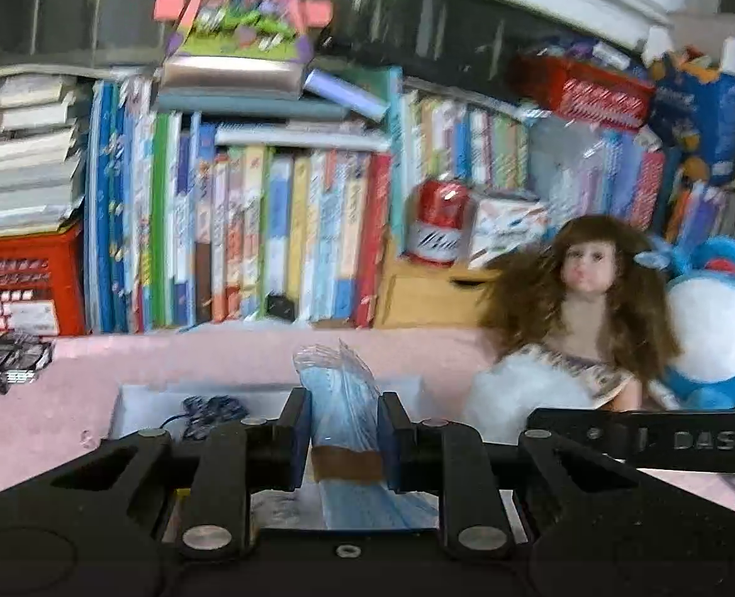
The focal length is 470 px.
the spot at pixel (x=122, y=283) depth value: 49.5 cm
the spot at pixel (x=60, y=290) to the spot at pixel (x=122, y=283) straight line: 7.7 cm
depth reading for the spot at pixel (x=240, y=506): 6.7 cm
measured distance the spot at pixel (x=240, y=506) to the spot at pixel (x=193, y=197): 49.3 cm
depth to the spot at pixel (x=60, y=290): 44.7 cm
the spot at pixel (x=158, y=288) camera range: 53.1 cm
depth of the spot at pixel (x=305, y=158): 54.1 cm
